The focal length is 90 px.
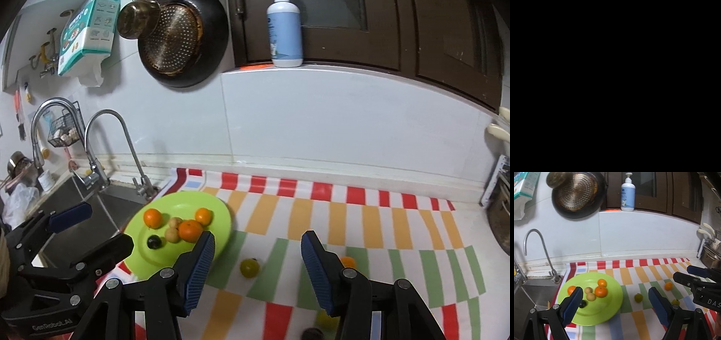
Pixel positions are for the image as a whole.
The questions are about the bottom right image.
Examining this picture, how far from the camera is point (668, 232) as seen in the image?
0.431 m

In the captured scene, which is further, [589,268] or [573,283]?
[589,268]

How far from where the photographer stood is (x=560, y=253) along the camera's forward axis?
1.299ft

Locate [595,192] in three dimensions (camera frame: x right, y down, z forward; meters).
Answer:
(-0.076, -0.226, 0.263)

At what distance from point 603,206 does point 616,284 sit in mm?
345

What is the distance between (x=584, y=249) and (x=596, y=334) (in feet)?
1.147

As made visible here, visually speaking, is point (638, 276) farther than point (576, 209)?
Yes

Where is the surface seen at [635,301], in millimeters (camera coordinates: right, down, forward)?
(58, 145, 267)

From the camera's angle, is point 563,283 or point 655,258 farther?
point 655,258

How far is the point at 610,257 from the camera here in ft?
1.428

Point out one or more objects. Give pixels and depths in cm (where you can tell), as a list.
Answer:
- pump bottle (627,193): 32.1 cm
- steel sink (518,296)
- rack (715,251)
- yellow-green fruit (638,297): 25.9 cm
- lime green plate (607,308): 23.4 cm
- dark fruit (583,303): 23.0 cm

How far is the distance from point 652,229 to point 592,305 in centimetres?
40.6

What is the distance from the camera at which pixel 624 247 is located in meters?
0.440

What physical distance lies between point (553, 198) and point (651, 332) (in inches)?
21.90

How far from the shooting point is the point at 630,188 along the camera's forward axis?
0.309 m

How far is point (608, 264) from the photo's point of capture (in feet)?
1.422

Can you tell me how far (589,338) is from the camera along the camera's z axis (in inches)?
6.09

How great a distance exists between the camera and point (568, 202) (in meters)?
0.263
